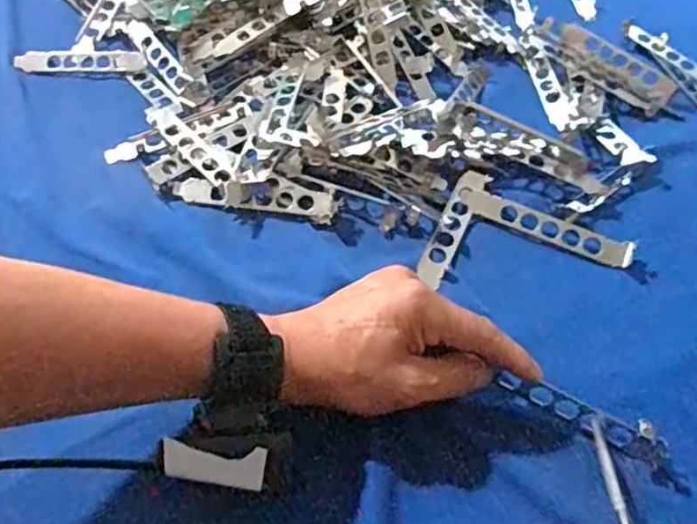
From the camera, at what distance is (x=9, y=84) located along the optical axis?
1.848 ft

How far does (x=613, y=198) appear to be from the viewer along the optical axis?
0.53 meters

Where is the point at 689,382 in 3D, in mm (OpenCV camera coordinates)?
(210, 71, 446)

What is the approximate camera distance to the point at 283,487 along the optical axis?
0.38 m

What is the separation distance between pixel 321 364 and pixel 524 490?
0.434 feet

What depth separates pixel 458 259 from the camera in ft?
1.59

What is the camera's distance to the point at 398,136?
0.53m

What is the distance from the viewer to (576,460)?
0.41m

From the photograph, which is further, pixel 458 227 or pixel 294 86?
pixel 294 86

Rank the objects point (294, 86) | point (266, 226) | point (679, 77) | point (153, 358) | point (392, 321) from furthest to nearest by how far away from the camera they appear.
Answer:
point (679, 77), point (294, 86), point (266, 226), point (392, 321), point (153, 358)

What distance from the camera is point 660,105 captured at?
59.2 centimetres

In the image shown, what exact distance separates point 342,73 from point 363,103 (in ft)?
0.13

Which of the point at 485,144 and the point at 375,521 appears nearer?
the point at 375,521

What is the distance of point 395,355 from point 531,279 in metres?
0.16

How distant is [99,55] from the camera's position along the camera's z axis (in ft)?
1.92

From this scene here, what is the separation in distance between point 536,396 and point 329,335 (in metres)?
0.13

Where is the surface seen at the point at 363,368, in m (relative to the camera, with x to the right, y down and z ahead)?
(0.007, 0.053, 0.367)

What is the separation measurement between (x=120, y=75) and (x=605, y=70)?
43.6cm

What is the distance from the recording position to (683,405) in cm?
43.6

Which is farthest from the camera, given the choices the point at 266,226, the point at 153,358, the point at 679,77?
the point at 679,77

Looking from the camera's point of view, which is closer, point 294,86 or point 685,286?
point 685,286

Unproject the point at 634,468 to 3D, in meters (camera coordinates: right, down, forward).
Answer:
(0.157, 0.110, 0.402)

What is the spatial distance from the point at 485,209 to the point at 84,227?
292mm
